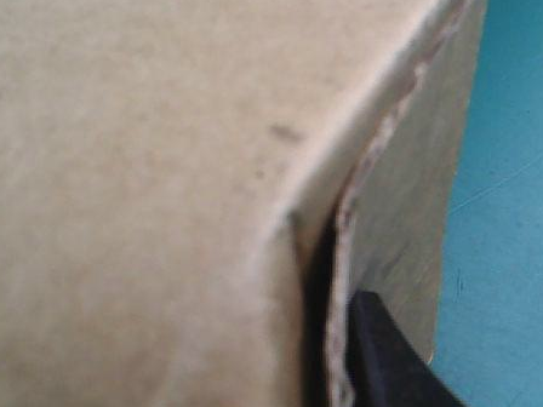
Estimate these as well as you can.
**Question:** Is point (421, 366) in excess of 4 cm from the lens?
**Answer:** Yes.

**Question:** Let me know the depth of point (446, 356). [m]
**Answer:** Roughly 0.225 m.

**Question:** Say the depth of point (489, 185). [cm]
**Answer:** Roughly 25.2 cm.

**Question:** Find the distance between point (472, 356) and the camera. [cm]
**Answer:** Roughly 22.3 cm.

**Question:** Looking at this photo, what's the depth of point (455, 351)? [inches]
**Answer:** Roughly 8.8 in.

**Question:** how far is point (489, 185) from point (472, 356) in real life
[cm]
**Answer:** Roughly 7.3 cm.

